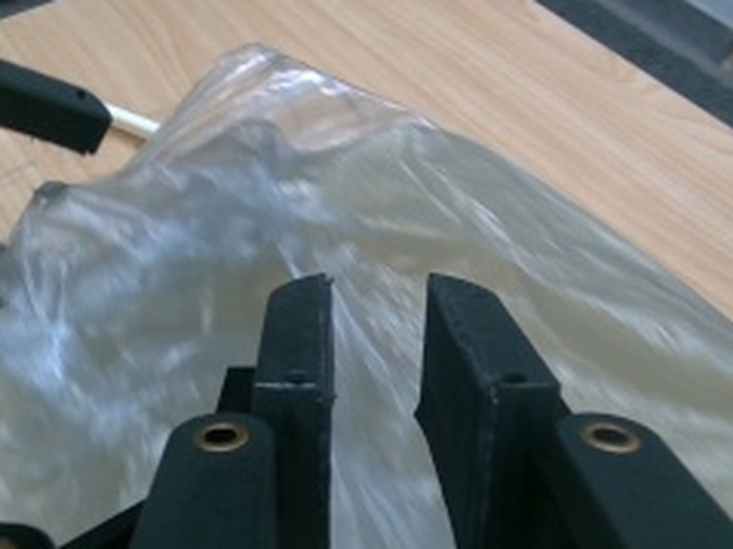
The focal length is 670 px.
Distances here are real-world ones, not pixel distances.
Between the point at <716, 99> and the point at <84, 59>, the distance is 52 inches.
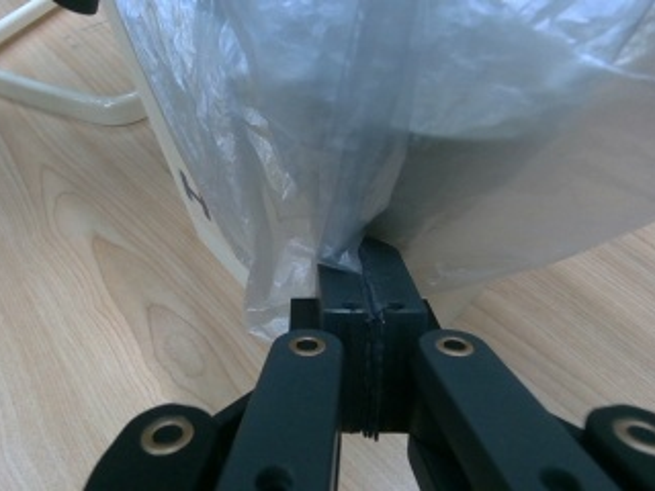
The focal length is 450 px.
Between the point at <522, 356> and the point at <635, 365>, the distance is 2 inches.
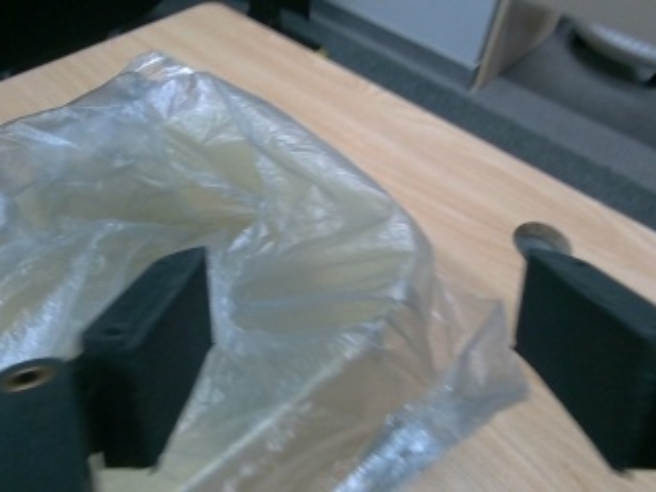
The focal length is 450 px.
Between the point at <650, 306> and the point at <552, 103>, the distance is 67 inches.
